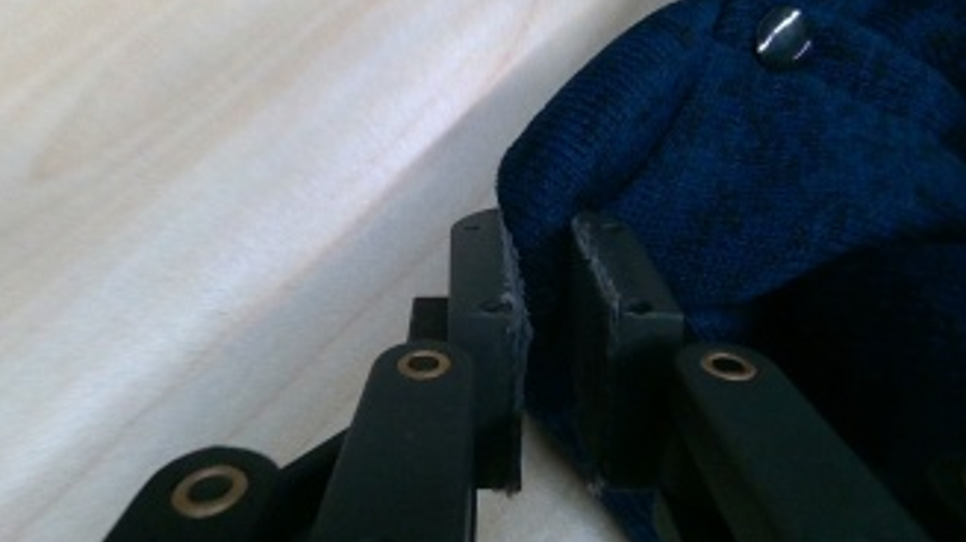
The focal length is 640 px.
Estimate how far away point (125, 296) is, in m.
0.125
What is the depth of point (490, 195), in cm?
14.3
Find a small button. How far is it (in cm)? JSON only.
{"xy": [784, 33], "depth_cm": 11.3}
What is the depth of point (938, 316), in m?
0.090
